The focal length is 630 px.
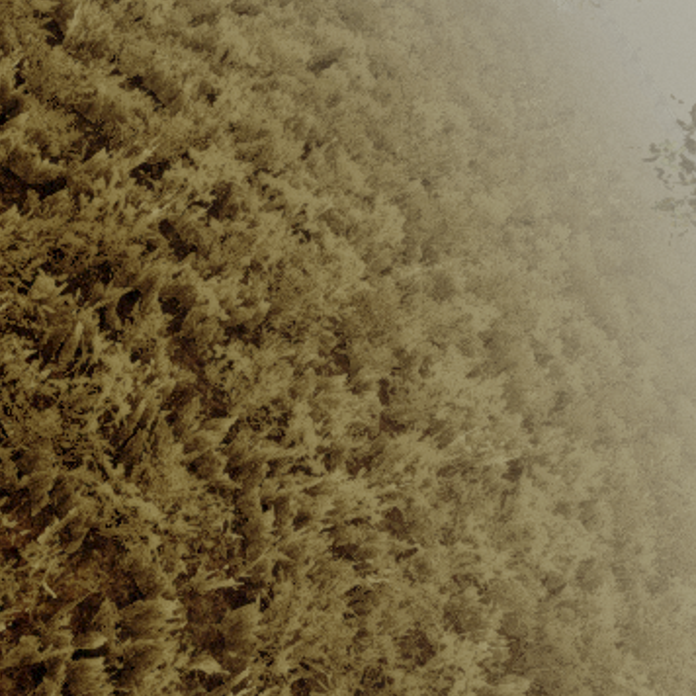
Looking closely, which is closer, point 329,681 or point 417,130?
point 329,681

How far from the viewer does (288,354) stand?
4.79 meters

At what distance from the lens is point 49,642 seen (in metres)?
3.25

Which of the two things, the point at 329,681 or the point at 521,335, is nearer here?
the point at 329,681

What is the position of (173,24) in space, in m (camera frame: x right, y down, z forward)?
(-1.72, -3.18, 5.75)

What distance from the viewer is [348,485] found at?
4413 millimetres

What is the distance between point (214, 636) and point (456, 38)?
11.2 metres

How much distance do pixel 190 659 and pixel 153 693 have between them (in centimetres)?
37

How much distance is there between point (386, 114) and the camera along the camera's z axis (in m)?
7.64

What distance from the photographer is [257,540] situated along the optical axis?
425cm

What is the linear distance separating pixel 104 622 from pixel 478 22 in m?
13.9

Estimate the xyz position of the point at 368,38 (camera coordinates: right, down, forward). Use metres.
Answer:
(0.30, -4.60, 8.65)

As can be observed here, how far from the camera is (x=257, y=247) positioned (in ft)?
16.0

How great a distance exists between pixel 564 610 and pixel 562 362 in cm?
322

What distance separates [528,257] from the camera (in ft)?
31.0

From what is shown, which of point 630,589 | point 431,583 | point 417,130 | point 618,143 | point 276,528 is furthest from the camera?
point 618,143

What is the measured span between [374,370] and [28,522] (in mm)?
2874

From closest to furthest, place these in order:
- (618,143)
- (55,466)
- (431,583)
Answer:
(55,466)
(431,583)
(618,143)

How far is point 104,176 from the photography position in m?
4.41

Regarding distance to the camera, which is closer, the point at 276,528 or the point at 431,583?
the point at 276,528

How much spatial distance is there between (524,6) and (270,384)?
20219mm

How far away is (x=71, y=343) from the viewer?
3.75 meters

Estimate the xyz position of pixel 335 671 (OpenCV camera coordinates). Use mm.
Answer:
(-62, 1748, 3814)
